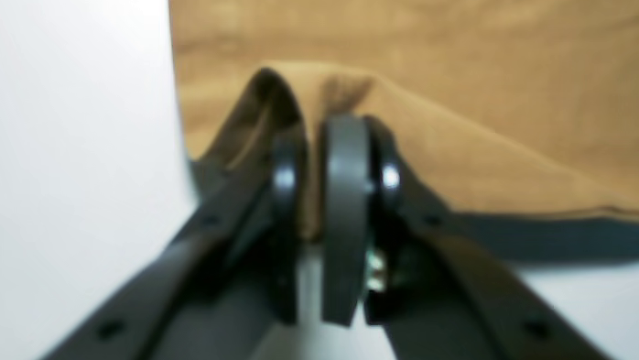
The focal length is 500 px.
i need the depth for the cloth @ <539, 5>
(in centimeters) 18.8 centimeters.
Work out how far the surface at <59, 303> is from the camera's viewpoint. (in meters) 0.162 meters.
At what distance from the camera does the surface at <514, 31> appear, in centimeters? 18.7 centimeters.
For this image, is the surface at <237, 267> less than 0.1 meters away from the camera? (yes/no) Yes.
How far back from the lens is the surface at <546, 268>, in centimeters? 19.7 centimeters.
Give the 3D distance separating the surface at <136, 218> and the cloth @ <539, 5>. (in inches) 6.6 inches.
